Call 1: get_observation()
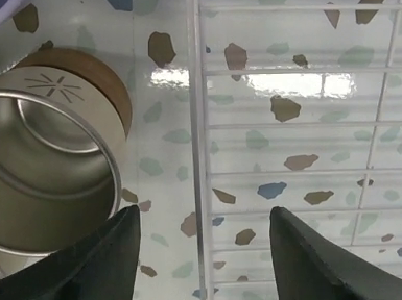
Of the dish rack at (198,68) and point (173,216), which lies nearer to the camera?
dish rack at (198,68)

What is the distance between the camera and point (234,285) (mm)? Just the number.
305

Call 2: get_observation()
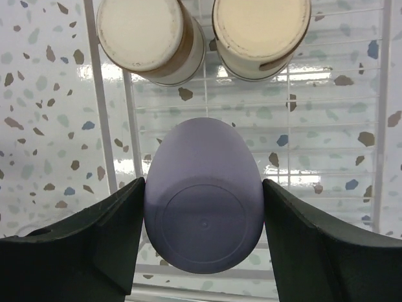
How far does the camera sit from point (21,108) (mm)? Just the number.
357

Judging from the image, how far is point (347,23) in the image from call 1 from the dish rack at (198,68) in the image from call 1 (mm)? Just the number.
82

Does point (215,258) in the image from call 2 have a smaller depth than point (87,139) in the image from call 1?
yes

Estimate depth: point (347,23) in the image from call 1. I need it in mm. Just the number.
216

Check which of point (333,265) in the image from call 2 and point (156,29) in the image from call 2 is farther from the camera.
point (156,29) in the image from call 2

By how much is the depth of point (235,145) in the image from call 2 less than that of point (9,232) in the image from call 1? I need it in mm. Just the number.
51

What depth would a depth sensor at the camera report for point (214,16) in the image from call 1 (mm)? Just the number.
213

